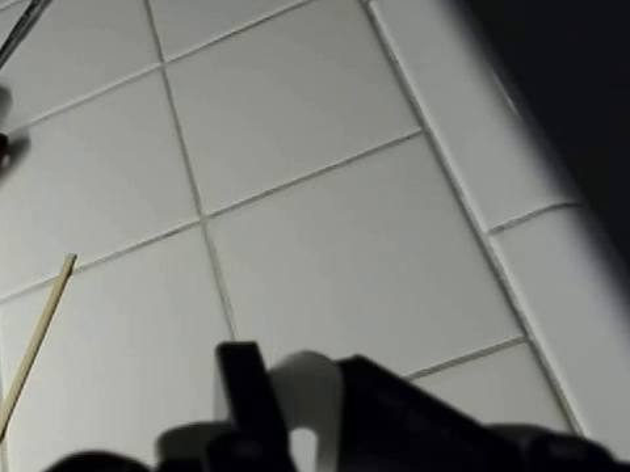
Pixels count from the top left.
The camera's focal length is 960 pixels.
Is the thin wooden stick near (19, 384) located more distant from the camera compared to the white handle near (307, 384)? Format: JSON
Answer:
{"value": true}
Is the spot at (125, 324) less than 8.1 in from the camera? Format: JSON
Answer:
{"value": false}
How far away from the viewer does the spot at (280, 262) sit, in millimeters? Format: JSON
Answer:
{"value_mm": 416}
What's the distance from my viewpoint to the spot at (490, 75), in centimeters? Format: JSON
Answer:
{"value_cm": 44.1}
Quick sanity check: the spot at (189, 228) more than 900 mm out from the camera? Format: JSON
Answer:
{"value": false}
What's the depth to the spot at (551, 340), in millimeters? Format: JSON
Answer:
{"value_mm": 363}
